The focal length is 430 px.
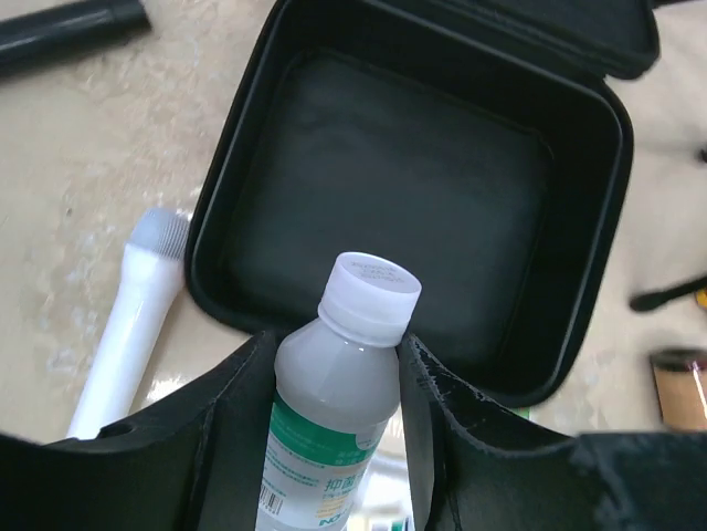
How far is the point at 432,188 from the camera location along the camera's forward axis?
349mm

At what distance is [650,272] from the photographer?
38.2cm

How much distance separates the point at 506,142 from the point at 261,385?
31.6 cm

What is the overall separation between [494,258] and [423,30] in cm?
18.0

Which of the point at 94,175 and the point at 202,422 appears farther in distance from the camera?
the point at 94,175

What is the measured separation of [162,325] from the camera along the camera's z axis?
1.065 ft

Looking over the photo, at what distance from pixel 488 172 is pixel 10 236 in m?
0.37

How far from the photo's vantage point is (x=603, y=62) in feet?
0.93

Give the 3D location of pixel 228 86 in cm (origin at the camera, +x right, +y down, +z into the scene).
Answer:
(-10.3, -14.1, 33.2)

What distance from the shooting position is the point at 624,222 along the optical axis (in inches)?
14.92

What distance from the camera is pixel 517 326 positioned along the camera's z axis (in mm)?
338

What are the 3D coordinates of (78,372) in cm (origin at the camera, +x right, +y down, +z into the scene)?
(-20.9, 7.6, 31.6)

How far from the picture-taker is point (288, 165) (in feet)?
1.09

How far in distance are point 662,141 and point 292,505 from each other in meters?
0.43

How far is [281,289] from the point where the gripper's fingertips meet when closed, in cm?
19.1

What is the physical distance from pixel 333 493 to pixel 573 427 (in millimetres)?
309

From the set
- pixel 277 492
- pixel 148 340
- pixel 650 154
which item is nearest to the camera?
pixel 277 492

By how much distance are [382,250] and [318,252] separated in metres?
0.05

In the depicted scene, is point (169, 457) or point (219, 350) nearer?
point (169, 457)

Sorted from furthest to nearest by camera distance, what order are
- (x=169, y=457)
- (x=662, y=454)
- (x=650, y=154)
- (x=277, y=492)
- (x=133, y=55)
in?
1. (x=650, y=154)
2. (x=133, y=55)
3. (x=277, y=492)
4. (x=169, y=457)
5. (x=662, y=454)

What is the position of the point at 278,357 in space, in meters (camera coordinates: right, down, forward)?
(-0.026, 0.029, 0.139)

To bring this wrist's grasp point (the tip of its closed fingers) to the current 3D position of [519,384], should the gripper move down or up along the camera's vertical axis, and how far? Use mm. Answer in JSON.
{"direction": "down", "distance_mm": 55}

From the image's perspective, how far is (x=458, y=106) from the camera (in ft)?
1.15

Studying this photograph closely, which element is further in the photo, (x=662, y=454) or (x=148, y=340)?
(x=148, y=340)

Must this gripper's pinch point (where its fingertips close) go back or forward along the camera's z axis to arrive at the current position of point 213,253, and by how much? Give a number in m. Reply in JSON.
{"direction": "forward", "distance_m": 0.141}

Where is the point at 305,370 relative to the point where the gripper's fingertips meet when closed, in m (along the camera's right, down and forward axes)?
(-0.009, 0.006, -0.017)

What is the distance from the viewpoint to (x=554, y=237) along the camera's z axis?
33.1 centimetres
